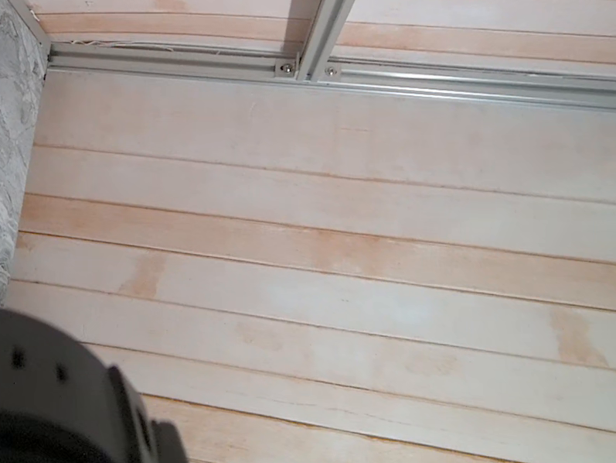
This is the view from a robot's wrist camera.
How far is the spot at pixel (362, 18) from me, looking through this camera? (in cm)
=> The spot at pixel (362, 18) sits about 64.4 centimeters away.
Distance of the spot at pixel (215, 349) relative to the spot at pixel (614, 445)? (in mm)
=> My estimate is 470 millimeters.
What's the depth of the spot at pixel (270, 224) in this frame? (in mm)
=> 735 millimeters or so.
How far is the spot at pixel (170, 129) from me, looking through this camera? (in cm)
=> 71.6 centimeters, roughly.
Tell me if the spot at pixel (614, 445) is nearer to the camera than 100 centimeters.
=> Yes
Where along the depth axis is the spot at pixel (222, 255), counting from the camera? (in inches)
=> 28.4 inches, roughly.
